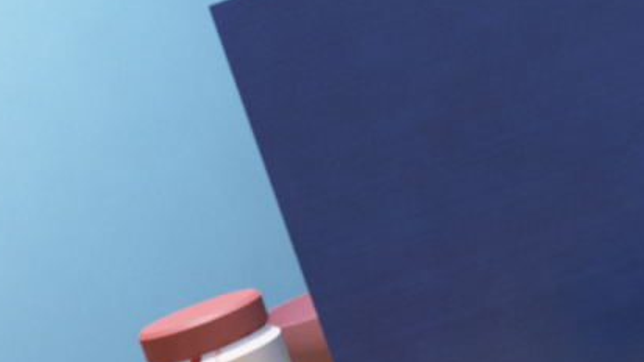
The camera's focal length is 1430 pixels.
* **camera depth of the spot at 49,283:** 101.5 centimeters.
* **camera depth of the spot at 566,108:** 57.0 centimeters.
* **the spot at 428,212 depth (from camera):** 58.3 centimeters.
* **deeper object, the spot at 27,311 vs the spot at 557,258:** The spot at 27,311.
